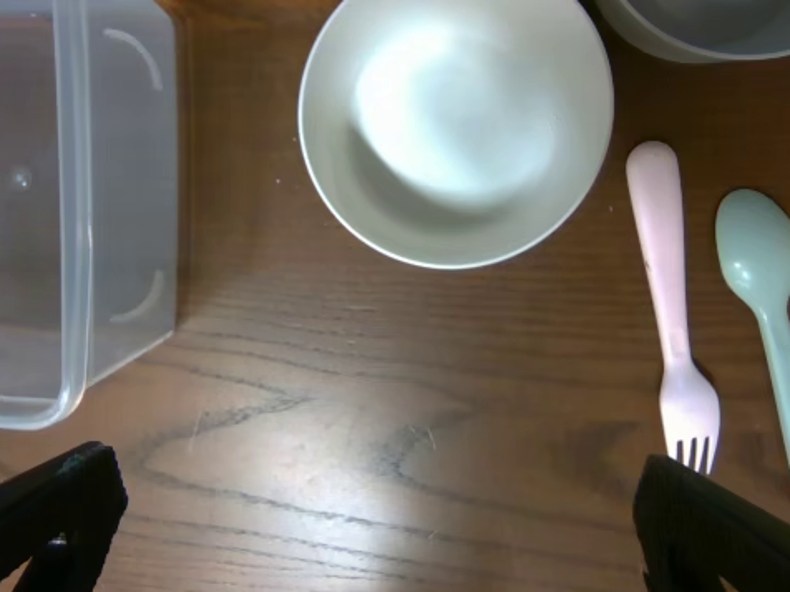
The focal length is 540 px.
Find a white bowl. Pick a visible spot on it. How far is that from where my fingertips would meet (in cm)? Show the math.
Where the fingertips would meet: pixel (369, 494), depth ~ 9.5 cm
White bowl: pixel (458, 101), depth ~ 24.6 cm
Forward = object depth - fingertip depth = 24.6 - 9.5 = 15.1 cm
Right of the fingertips ~ 4.1 cm
Down from the fingertips ~ -12.4 cm
Straight-line distance = sqrt(forward**2 + right**2 + down**2) = sqrt(15.1**2 + 4.1**2 + (-12.4)**2) = 20.0 cm
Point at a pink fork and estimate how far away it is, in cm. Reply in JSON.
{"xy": [691, 415], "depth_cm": 25.0}
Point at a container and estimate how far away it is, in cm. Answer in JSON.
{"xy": [12, 92], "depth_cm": 27.0}
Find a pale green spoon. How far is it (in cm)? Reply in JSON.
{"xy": [760, 246], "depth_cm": 23.4}
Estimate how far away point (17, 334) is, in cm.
28.9
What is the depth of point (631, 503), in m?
0.263
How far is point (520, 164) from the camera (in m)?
0.246
